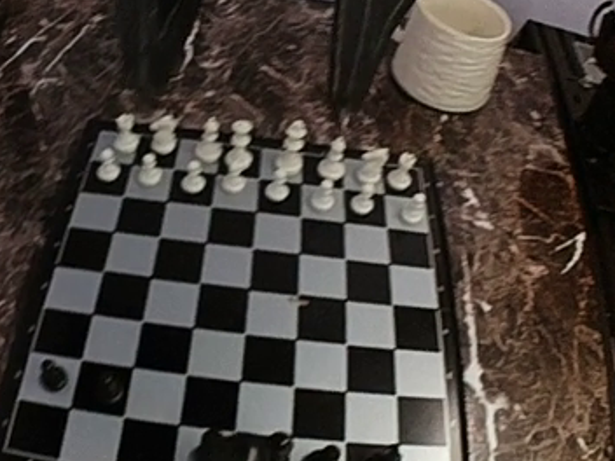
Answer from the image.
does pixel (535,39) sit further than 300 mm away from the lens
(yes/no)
yes
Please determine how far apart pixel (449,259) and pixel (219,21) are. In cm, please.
Looks like 33.6 cm.
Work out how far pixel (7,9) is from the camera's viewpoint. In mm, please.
Roughly 552 mm from the viewpoint.
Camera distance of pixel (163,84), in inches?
6.5 in, roughly.
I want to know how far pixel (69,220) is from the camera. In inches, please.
Roughly 15.3 in from the viewpoint.
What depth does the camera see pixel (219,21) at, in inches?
Maybe 23.0 in.
